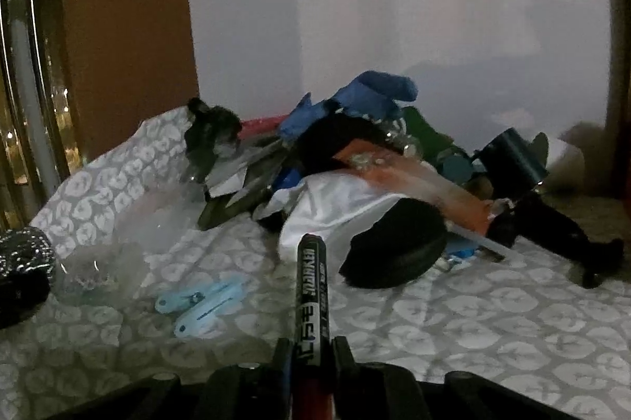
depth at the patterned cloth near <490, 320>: 186 millimetres
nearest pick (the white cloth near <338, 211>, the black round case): The black round case
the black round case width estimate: 41 millimetres
